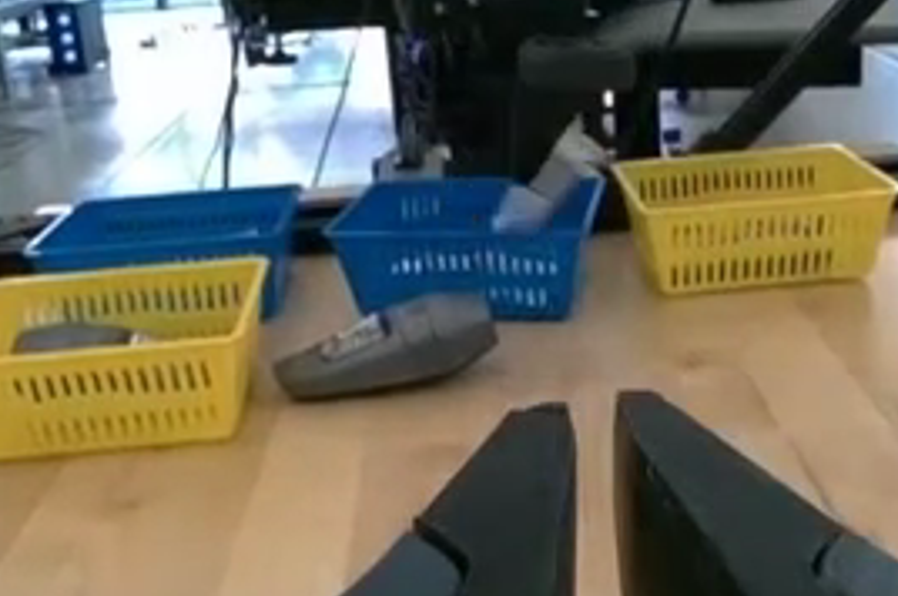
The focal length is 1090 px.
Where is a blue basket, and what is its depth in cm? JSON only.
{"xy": [417, 239], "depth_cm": 60.6}
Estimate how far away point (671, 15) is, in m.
1.211
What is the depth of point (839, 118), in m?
0.975
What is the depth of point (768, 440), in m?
0.476
